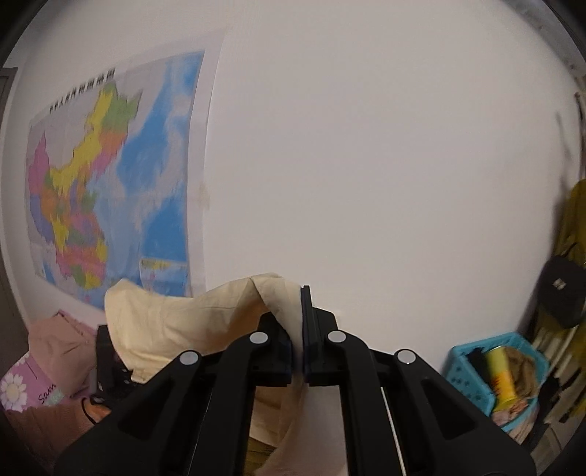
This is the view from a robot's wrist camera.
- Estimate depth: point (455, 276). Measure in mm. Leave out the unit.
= 370
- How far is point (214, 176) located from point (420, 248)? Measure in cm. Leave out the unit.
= 37.6
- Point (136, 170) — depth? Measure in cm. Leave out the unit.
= 33.8
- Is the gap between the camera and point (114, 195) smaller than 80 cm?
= yep
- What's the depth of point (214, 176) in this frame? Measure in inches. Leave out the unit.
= 13.5
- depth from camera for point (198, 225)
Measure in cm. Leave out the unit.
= 36.6
